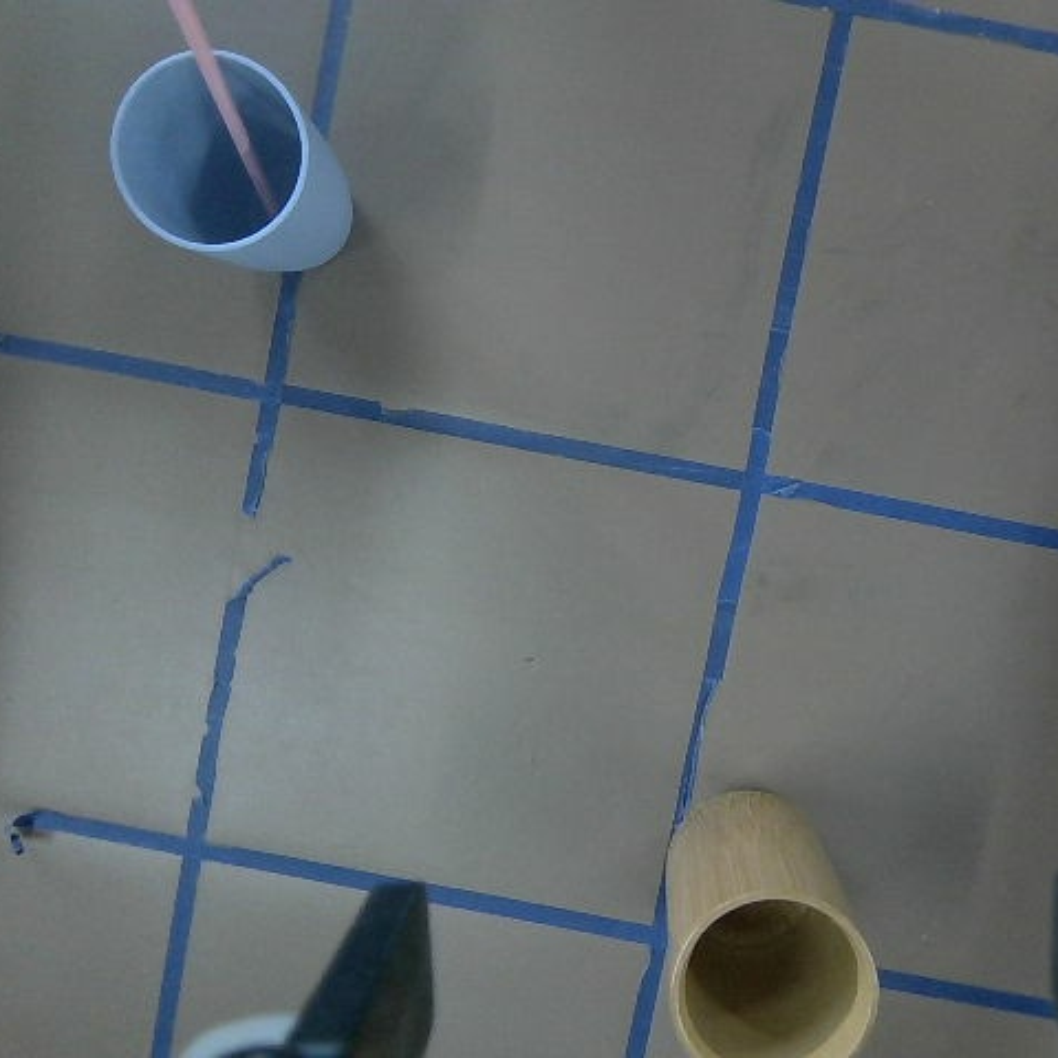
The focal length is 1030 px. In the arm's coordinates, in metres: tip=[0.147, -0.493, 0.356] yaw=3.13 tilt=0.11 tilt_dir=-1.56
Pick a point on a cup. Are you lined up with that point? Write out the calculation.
Cup: at (181, 177)
Spot straight below the gripper: (688, 645)
Error right in the image ~ -0.221 m
Error up in the image ~ 0.217 m
Image right, in the arm's axes = (cos(yaw), sin(yaw)) = (cos(3.13), sin(3.13)) = (-1.000, 0.012)
Image up, in the arm's axes = (-sin(yaw), cos(yaw)) = (-0.012, -1.000)
Move = error right * image right + error up * image up = -0.221 * (-1.000, 0.012) + 0.217 * (-0.012, -1.000) = (0.218, -0.220) m
Goal = tip + move = (0.147, -0.493) + (0.218, -0.220) = (0.365, -0.713) m
Distance to move = sqrt(0.218**2 + (-0.220)**2) = 0.310 m
Lined up (within 0.02 m)? 0.310 >= 0.02, so no
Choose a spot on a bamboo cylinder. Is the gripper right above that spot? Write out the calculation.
Bamboo cylinder: at (774, 979)
Spot straight below the gripper: (688, 645)
Error right in the image ~ 0.036 m
Error up in the image ~ -0.153 m
Image right, in the arm's axes = (cos(yaw), sin(yaw)) = (cos(3.13), sin(3.13)) = (-1.000, 0.012)
Image up, in the arm's axes = (-sin(yaw), cos(yaw)) = (-0.012, -1.000)
Move = error right * image right + error up * image up = 0.036 * (-1.000, 0.012) + (-0.153) * (-0.012, -1.000) = (-0.034, 0.153) m
Goal = tip + move = (0.147, -0.493) + (-0.034, 0.153) = (0.113, -0.340) m
Distance to move = sqrt((-0.034)**2 + 0.153**2) = 0.157 m
Lined up (within 0.02 m)? 0.157 >= 0.02, so no
